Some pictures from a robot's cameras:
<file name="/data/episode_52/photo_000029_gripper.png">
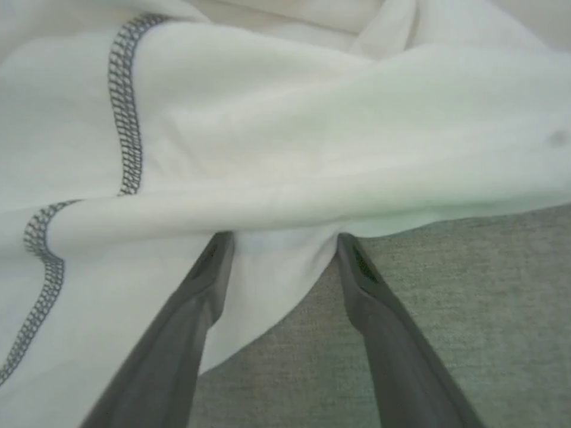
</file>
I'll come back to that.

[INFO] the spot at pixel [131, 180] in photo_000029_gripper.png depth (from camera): 10.4 centimeters
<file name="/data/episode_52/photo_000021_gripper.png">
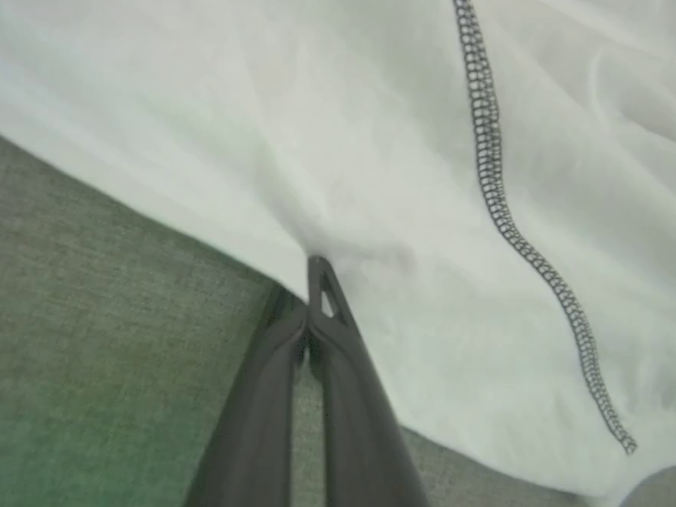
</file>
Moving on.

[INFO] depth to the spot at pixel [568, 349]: 16.8 centimeters
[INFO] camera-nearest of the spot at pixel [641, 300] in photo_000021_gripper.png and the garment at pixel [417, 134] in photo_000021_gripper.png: the garment at pixel [417, 134] in photo_000021_gripper.png
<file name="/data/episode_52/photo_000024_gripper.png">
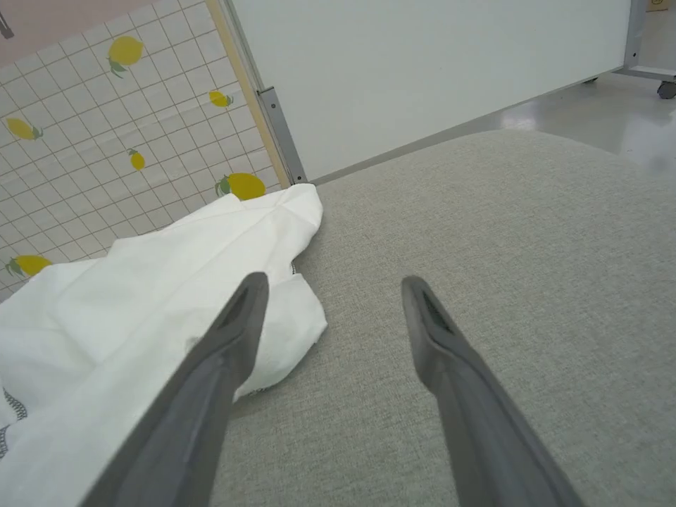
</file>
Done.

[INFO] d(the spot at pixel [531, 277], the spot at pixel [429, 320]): 16.0 centimeters
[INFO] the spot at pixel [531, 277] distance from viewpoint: 22.0 centimeters
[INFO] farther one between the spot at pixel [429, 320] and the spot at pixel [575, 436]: the spot at pixel [575, 436]
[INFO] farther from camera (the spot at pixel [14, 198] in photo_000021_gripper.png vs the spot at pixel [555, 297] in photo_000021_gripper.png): the spot at pixel [555, 297] in photo_000021_gripper.png
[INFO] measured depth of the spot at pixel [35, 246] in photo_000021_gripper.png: 8.5 centimeters
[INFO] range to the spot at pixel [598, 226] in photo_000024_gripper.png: 24.7 centimeters
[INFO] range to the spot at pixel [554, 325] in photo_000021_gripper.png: 16.3 centimeters
